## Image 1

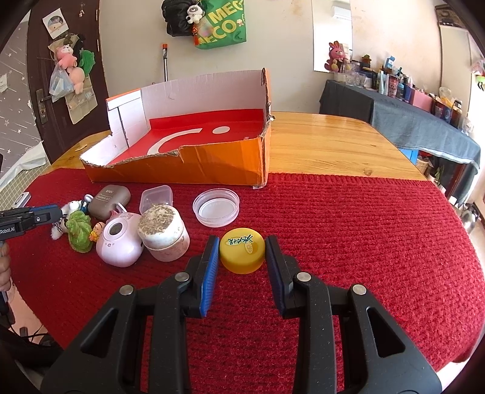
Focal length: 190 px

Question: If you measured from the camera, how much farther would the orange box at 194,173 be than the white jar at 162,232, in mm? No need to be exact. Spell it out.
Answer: seventy-one millimetres

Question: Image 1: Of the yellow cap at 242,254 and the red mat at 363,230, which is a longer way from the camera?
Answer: the red mat

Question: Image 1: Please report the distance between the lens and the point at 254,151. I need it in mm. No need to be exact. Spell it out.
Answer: one hundred sixty-six millimetres

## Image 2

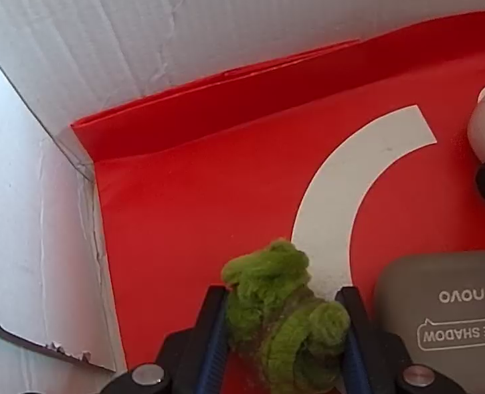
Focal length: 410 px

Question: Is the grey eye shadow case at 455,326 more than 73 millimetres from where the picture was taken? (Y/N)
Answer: Y

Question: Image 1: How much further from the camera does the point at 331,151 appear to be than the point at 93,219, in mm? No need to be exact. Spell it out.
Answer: ninety-five millimetres

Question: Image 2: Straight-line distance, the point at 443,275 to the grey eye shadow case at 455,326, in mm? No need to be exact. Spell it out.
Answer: sixteen millimetres

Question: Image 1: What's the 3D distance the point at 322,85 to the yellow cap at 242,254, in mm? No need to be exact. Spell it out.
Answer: one thousand three hundred eighty-two millimetres

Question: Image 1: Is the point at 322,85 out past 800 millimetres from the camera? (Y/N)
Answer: Y

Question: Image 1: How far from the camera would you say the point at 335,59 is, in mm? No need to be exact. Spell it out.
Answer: eight hundred eighty-six millimetres

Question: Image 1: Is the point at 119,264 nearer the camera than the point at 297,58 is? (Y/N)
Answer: Y

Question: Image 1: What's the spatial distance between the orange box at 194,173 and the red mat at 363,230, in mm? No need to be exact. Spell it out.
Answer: one hundred seventy-two millimetres

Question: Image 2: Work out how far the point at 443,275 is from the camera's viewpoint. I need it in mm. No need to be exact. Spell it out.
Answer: one hundred eight millimetres

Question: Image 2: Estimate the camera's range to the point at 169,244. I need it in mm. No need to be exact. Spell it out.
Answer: one hundred forty-six millimetres

